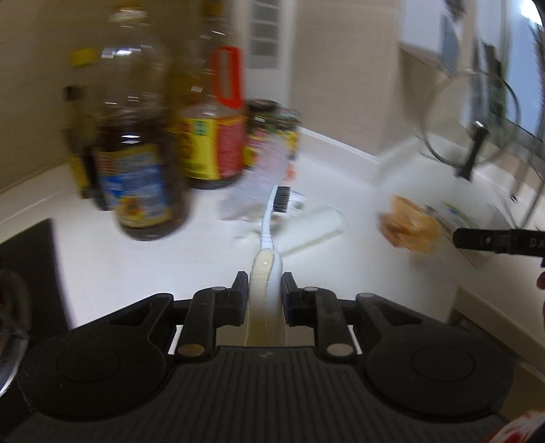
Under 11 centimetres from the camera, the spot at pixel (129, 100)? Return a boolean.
false

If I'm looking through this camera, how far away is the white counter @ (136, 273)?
Estimated at 26.1 centimetres.

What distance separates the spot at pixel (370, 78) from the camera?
About 36.2 centimetres from the camera.

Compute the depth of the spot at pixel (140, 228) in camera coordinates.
28.7 centimetres or so.

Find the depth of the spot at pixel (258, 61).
It's about 41.9 centimetres away.

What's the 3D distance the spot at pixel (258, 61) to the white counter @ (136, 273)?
About 41.5 centimetres, straight-line.

